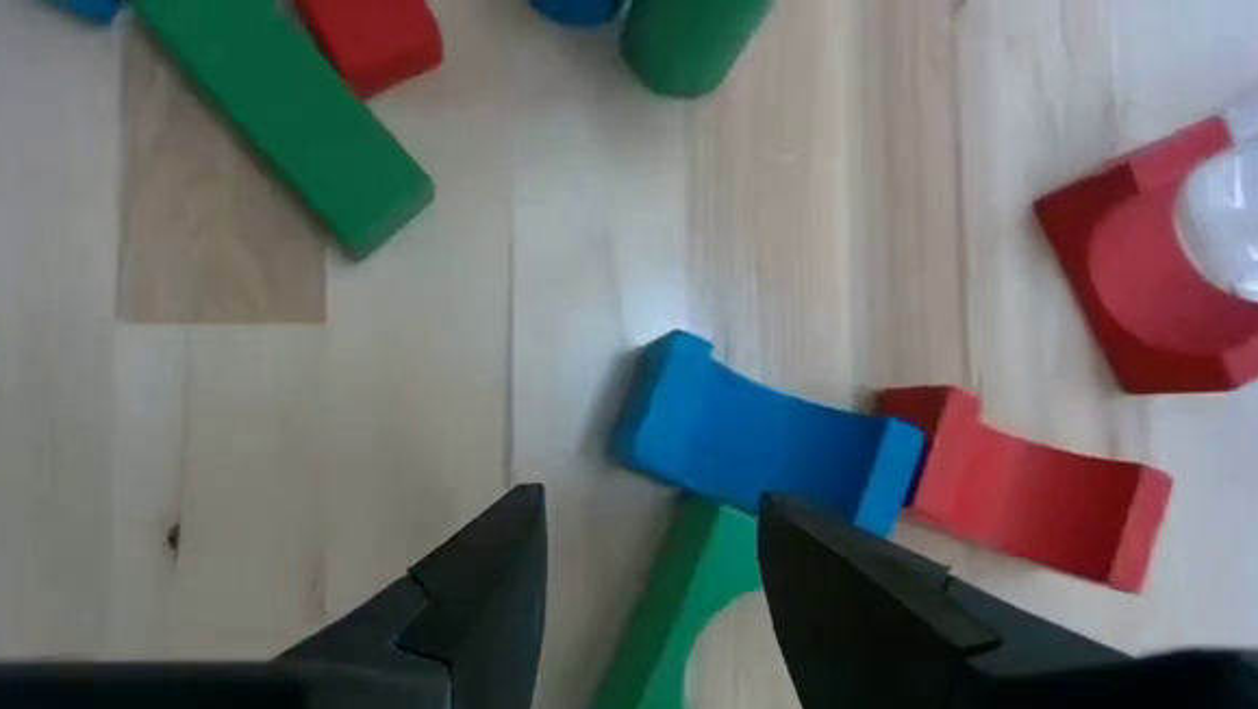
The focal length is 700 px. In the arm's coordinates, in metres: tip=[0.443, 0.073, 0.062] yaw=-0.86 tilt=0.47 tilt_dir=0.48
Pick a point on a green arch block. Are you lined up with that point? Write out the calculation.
Green arch block: pixel (672, 651)
Going straight down, the gripper lands at: (611, 495)
Error right in the picture ~ 0.009 m
Error up in the picture ~ -0.030 m
Picture right, in the arm's axes = (cos(yaw), sin(yaw)) = (cos(-0.86), sin(-0.86)) = (0.652, -0.758)
Picture up, in the arm's axes = (-sin(yaw), cos(yaw)) = (0.758, 0.652)
Move = error right * picture right + error up * picture up = 0.009 * (0.652, -0.758) + (-0.030) * (0.758, 0.652) = (-0.017, -0.026) m
Target = tip + move = (0.443, 0.073) + (-0.017, -0.026) = (0.426, 0.047) m
Distance to move = sqrt((-0.017)**2 + (-0.026)**2) = 0.031 m
Lined up (within 0.02 m)? 0.031 >= 0.02, so no
